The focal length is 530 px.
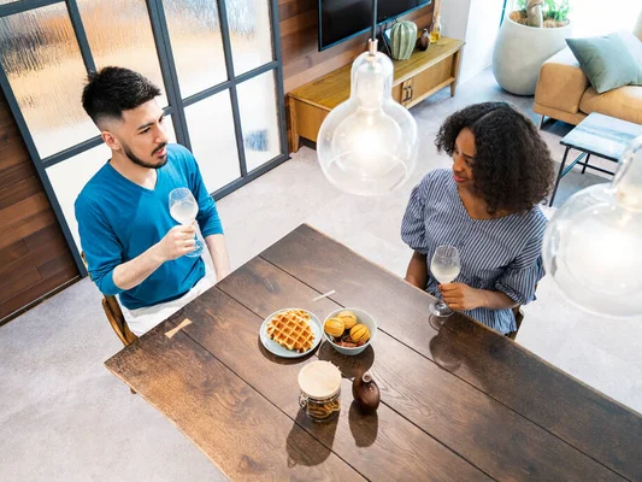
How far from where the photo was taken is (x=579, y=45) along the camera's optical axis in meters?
3.54

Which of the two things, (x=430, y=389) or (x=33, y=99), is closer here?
(x=430, y=389)

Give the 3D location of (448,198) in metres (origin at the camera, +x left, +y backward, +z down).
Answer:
(-0.42, -1.76, -0.14)

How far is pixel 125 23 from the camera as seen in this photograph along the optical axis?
2536 millimetres

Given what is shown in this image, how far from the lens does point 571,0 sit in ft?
14.8

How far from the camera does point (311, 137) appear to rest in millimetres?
3816

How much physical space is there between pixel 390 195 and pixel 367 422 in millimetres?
2212

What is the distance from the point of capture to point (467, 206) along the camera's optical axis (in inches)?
67.7

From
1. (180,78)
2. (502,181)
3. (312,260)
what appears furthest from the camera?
(180,78)

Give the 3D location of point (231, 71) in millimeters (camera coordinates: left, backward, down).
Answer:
(534, -3137, -1014)

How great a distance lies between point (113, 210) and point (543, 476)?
1.46 m

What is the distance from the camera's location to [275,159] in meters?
3.79

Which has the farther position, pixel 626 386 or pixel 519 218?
pixel 626 386

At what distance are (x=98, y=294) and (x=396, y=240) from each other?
1.68 meters

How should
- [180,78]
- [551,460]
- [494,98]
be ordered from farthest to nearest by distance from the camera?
1. [494,98]
2. [180,78]
3. [551,460]

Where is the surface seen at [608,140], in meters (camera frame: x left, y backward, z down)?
(-1.64, -3.03, -0.57)

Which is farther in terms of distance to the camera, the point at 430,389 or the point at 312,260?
the point at 312,260

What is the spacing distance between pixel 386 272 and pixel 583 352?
4.11ft

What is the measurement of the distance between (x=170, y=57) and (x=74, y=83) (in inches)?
21.2

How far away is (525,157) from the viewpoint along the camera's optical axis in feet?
5.08

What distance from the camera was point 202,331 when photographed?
1.63 meters

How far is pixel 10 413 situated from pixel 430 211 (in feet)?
6.41

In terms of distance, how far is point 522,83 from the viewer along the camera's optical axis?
4.40 m
